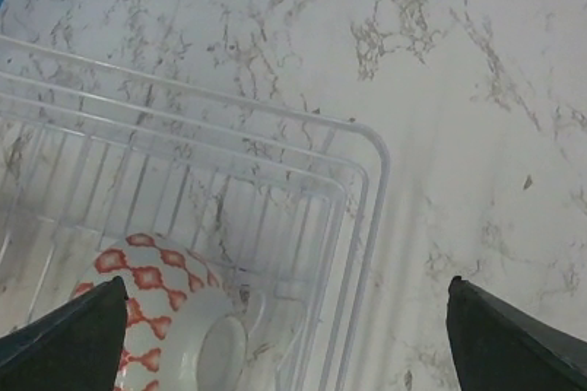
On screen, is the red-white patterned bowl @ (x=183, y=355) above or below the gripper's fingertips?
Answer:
below
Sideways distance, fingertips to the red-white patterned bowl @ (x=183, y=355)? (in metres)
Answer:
left by 0.050
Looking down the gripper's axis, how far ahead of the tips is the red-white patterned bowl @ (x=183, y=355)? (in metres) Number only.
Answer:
0.046
